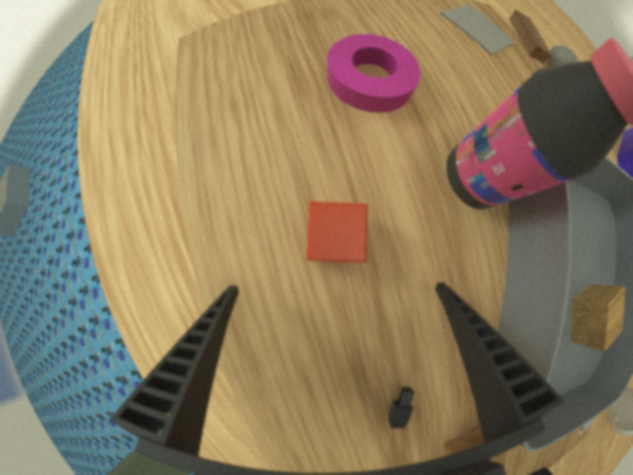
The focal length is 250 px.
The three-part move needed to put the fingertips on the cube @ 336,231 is 0.2 centimeters to the left, 2.8 centimeters up and 1.0 centimeters forward.
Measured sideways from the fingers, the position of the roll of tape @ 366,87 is 1.9 centimeters to the right.
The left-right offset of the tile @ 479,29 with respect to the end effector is 15.9 centimeters to the right.
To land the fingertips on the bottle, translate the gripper 7.4 centimeters to the right, 9.0 centimeters up and 2.2 centimeters back.
